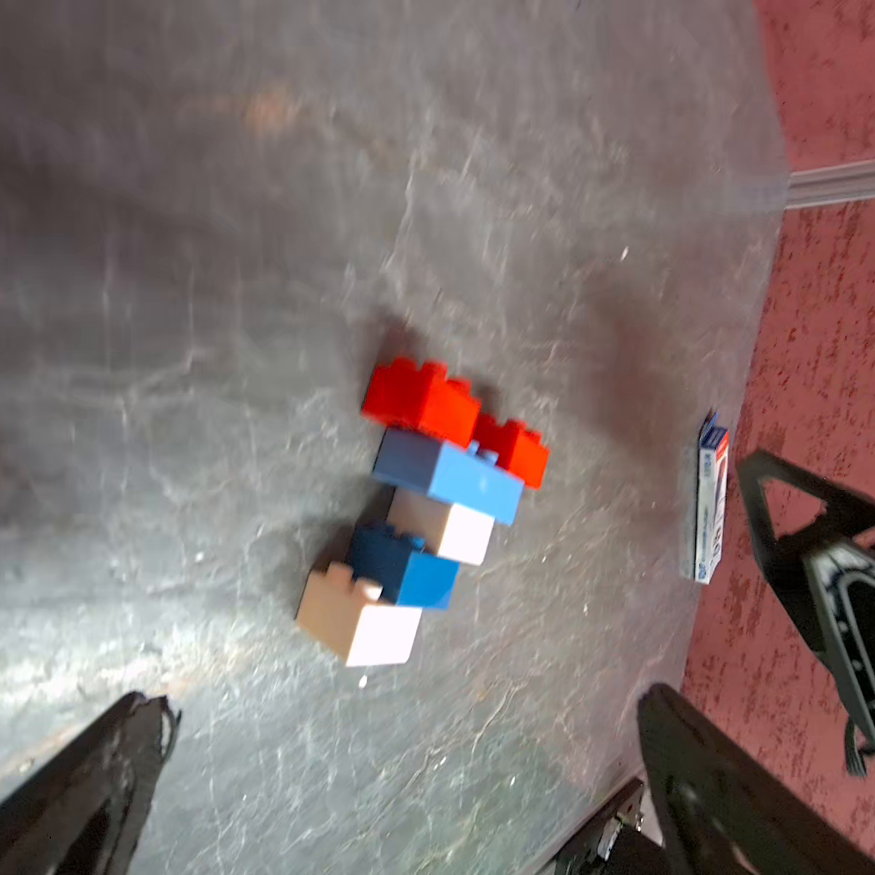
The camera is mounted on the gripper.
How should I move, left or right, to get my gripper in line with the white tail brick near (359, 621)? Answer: My answer: left.
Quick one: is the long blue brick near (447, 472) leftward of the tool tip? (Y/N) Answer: N
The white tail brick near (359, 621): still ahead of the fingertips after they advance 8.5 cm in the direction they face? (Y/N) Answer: N
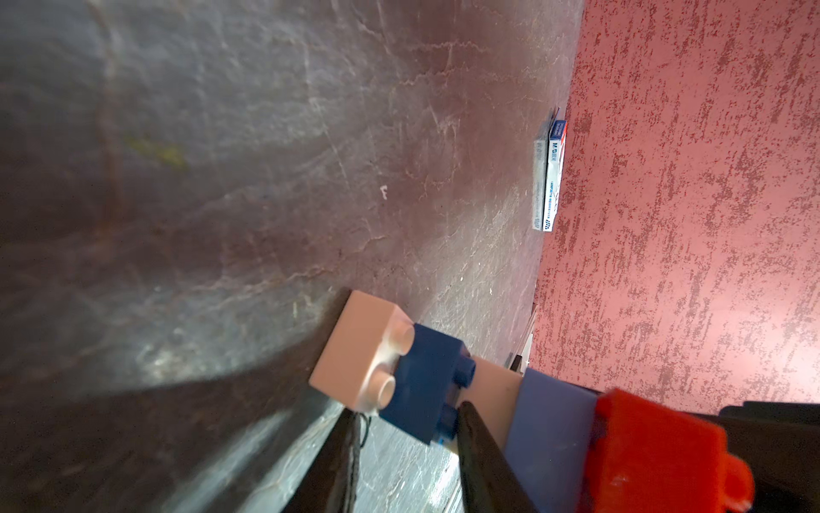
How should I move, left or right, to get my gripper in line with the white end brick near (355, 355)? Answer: My answer: left.
